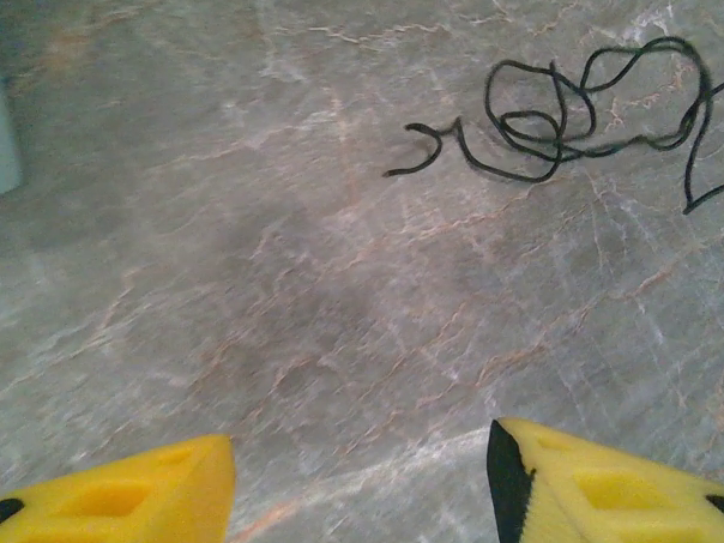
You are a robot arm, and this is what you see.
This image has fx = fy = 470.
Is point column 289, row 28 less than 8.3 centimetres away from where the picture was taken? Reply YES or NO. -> NO
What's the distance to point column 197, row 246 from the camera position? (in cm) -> It's about 15.3 centimetres away.
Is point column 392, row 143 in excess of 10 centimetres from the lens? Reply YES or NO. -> YES
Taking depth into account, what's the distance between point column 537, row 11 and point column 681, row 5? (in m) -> My estimate is 0.061 metres.
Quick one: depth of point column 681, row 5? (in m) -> Close to 0.183 metres.
